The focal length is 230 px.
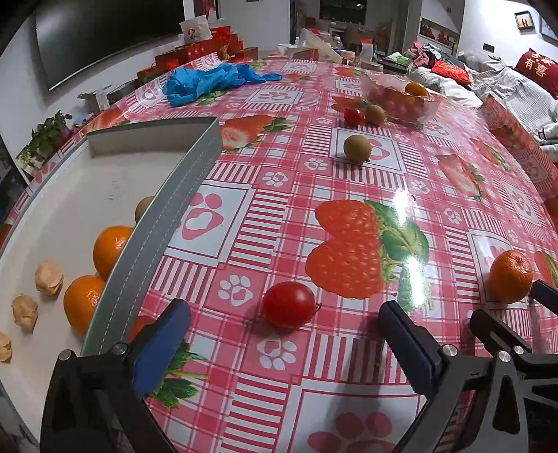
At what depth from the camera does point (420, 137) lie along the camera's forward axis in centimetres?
23.6

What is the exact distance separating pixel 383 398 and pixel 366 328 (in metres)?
0.041

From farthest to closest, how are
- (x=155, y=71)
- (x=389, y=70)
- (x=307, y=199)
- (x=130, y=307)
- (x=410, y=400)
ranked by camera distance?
(x=155, y=71) > (x=389, y=70) > (x=307, y=199) > (x=130, y=307) > (x=410, y=400)

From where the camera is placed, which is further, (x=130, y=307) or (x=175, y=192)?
(x=175, y=192)

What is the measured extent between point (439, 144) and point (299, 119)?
0.189 metres

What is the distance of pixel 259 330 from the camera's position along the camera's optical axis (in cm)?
10.5

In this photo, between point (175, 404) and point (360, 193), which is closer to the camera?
point (175, 404)

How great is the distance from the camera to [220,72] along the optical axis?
310mm

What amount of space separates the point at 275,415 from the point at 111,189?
224 millimetres

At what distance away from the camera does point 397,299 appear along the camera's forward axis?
4.38 inches

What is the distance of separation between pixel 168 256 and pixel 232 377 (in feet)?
0.275

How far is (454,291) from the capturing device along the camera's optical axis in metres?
0.111

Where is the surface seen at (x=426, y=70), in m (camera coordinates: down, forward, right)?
(-1.575, 1.466, 1.437)

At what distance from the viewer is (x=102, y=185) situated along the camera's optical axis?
6.94 inches

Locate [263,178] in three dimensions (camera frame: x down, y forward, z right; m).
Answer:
(-0.038, 0.175, -0.012)

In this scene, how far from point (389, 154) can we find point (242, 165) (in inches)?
5.69

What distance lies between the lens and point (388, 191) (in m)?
0.166

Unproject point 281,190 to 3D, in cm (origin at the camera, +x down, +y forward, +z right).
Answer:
(-2.7, 16.6, 0.1)

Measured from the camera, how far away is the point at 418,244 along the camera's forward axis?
134 mm

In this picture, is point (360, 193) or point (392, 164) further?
point (392, 164)

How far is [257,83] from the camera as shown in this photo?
13.84 inches

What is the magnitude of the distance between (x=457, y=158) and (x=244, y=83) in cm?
36.8

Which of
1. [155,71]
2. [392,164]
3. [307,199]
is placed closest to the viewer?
[307,199]
